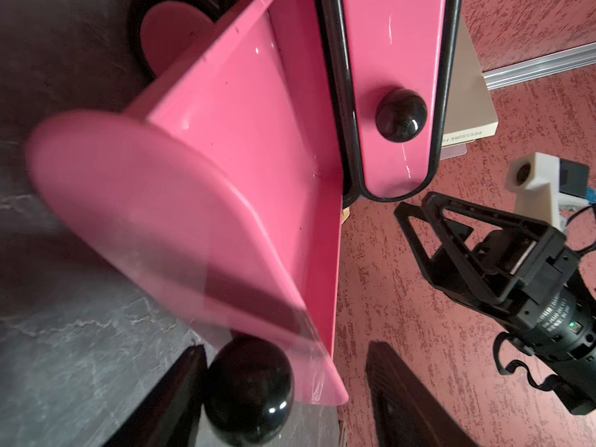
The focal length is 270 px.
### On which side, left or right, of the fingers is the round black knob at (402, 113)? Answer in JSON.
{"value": "right"}

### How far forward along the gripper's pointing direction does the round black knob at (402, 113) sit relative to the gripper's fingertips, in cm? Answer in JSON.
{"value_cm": 10.6}

